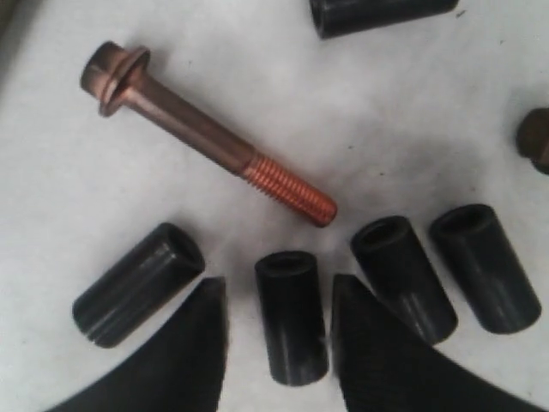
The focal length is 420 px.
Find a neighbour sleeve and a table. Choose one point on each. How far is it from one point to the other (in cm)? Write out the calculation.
Neighbour sleeve: pixel (403, 278), depth: about 11.5 cm
Table: pixel (412, 129), depth: about 12.1 cm
Offset across the image: about 4.1 cm
Depth offset = 12.1 - 11.5 = 0.6 cm
Total distance = sqrt(offset across the image^2 + depth offset^2) = sqrt(4.1^2 + 0.6^2) = 4.1 cm
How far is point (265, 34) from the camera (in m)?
0.113
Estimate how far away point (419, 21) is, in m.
0.115
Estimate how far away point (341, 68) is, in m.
0.116
